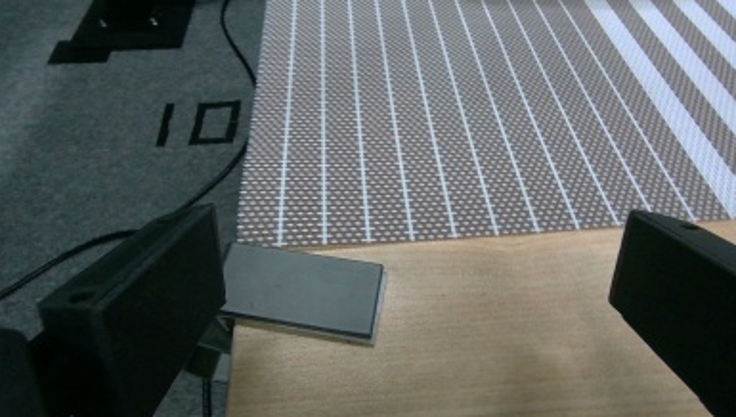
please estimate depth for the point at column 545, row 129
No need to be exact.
0.15m.
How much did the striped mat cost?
I can't tell that from the photo.
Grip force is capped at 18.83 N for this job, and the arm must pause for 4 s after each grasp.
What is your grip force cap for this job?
My grip force is capped at 18.83 N.
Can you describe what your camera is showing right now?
I see a wooden tabletop with a striped woven mat and a flat dark grey rectangular object on it, with black gripper fingers at the sides and a grey carpet with a black cable and black tape markings beyond.
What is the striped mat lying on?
The striped mat is lying on the wooden tabletop.
